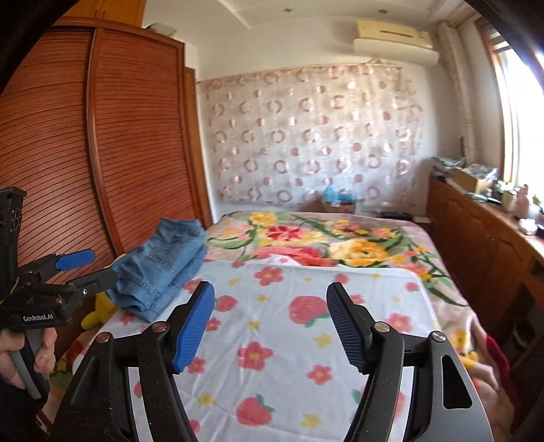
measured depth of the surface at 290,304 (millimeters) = 345
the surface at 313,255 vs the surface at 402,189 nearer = surface at 313,255
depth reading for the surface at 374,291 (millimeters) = 393
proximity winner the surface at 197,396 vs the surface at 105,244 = surface at 197,396
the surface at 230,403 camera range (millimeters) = 188
